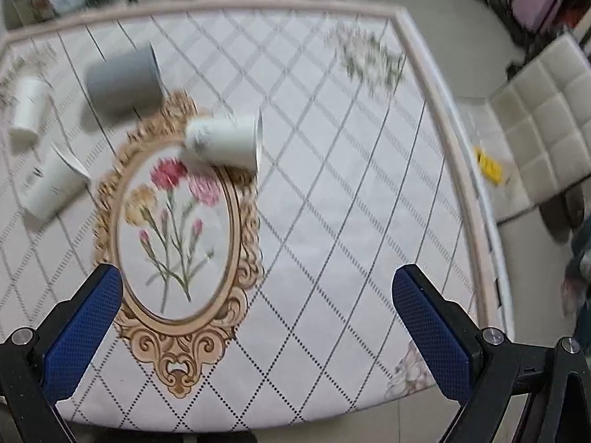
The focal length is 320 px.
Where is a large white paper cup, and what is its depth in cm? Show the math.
Position in the image: (229, 141)
Edge pixels: (184, 142), (261, 142)
Size in pixels = 261 - 184 = 77 px
Real size: about 9.1 cm
Depth = focal length * real size / size in pixels = 320 * 9.1 / 77 = 37.8 cm
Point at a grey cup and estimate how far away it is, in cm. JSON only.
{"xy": [124, 82], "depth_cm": 38.1}
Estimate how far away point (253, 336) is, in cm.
32.9
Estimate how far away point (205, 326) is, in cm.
33.0
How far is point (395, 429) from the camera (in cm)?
78.5
